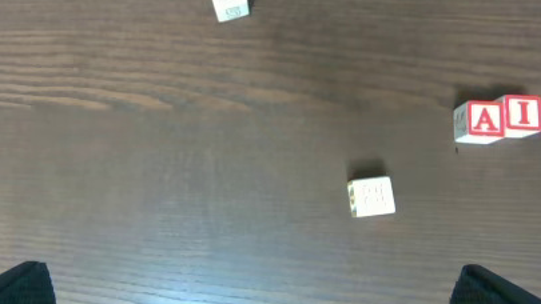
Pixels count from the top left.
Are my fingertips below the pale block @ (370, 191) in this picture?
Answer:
Yes
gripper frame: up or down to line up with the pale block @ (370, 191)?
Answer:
Down
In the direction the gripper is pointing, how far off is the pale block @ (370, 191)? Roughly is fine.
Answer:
22cm
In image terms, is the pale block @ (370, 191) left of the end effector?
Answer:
No
